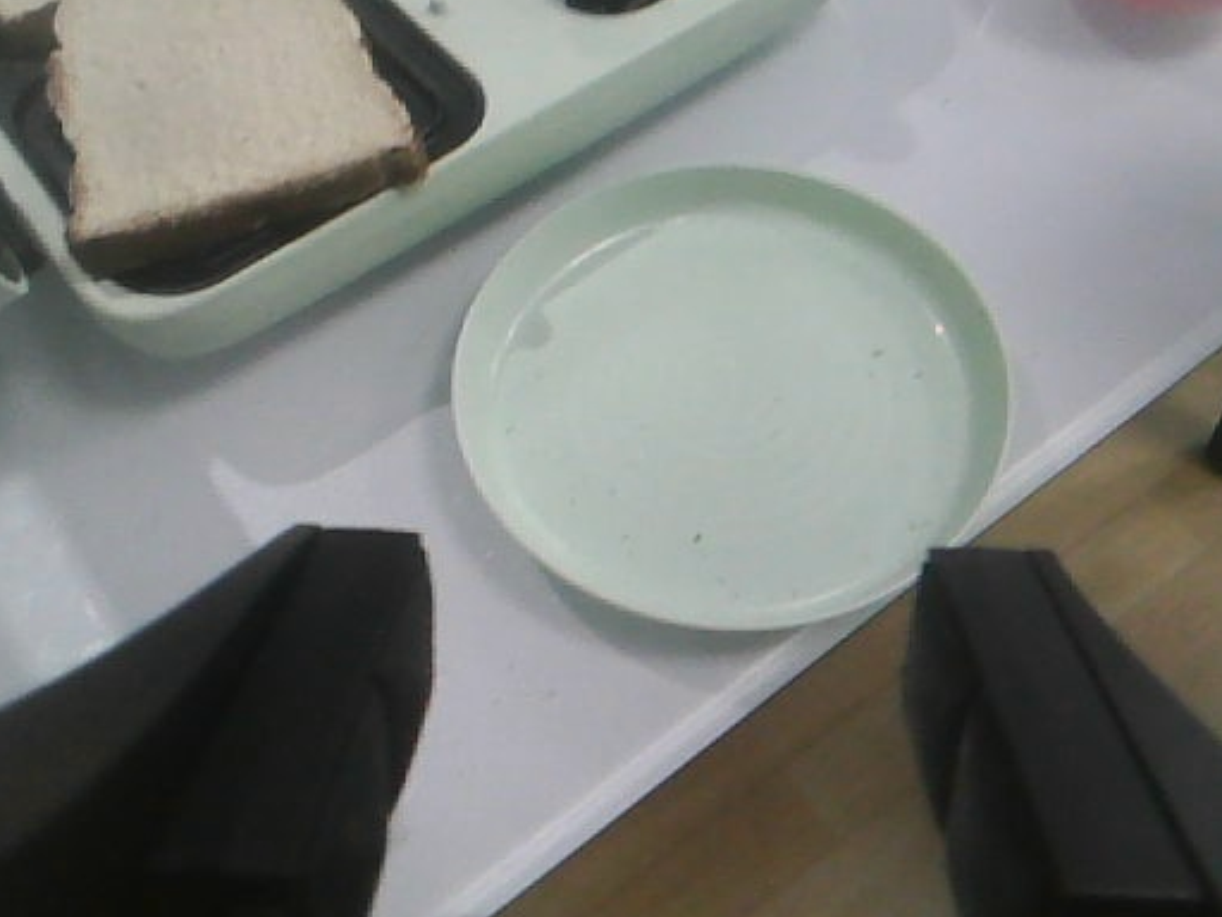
the green plate at x=733, y=378 camera depth: 40.4cm
width across the green plate at x=733, y=378: 18.3cm
